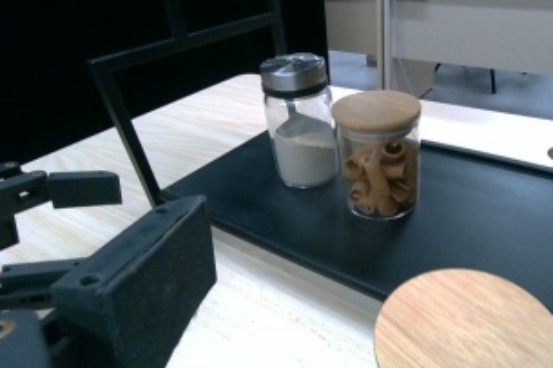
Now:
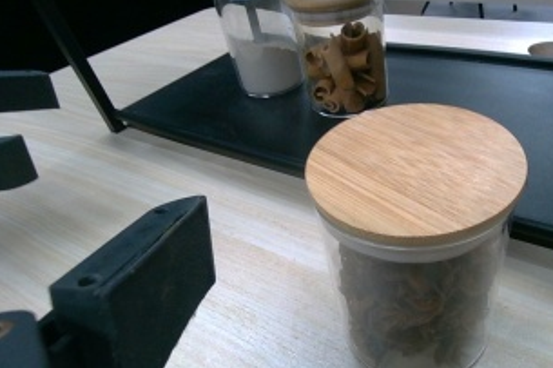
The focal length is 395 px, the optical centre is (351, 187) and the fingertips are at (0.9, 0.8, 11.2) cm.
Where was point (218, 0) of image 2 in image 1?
[268, 102]
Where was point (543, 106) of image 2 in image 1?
out of view
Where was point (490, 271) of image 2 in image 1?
out of view
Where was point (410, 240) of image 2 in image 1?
out of view
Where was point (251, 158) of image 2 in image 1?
[289, 256]
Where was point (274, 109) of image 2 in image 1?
[310, 203]
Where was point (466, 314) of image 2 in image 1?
out of view
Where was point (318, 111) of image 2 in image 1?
[351, 210]
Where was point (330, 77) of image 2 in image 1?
[367, 182]
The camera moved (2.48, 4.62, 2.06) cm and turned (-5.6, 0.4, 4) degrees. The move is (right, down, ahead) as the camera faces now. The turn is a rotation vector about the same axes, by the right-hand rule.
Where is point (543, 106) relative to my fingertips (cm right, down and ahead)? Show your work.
Match in image 1: out of view, so can't triangulate
Depth by eye: about 28.2 cm
Right of the camera = (x - centre x) * depth / focal length = (543 - 351) * 28.2 / 395 = 13.7 cm
Down from the camera = (y - centre y) * depth / focal length = (106 - 187) * 28.2 / 395 = -5.8 cm
Offset = (right, down, depth) - fingertips = (13.7, -5.8, 28.2) - (0.9, 0.8, 11.2) = (12.8, -6.6, 17.0) cm
Would the fingertips close on that exact spot? no
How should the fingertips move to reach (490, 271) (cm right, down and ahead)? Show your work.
Match in image 1: out of view, so can't triangulate
Depth by eye: about 12.5 cm
Right of the camera = (x - centre x) * depth / focal length = (490 - 351) * 12.5 / 395 = 4.4 cm
Down from the camera = (y - centre y) * depth / focal length = (271 - 187) * 12.5 / 395 = 2.7 cm
Offset = (right, down, depth) - fingertips = (4.4, 2.7, 12.5) - (0.9, 0.8, 11.2) = (3.5, 1.9, 1.3) cm
Would the fingertips close on that exact spot? no
